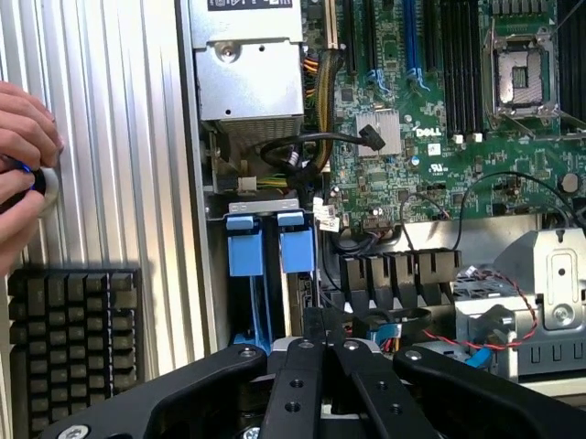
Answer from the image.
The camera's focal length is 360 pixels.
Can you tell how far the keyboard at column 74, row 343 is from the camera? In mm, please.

Looks like 355 millimetres.

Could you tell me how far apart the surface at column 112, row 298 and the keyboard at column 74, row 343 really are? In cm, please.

Close to 5.6 centimetres.

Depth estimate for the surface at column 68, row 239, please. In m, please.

It's roughly 0.383 metres from the lens.

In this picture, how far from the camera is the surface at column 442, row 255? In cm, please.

Close to 30.5 centimetres.

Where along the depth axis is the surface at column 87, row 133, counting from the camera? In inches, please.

The camera is 14.9 inches from the surface at column 87, row 133.

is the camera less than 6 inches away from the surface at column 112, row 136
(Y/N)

N.

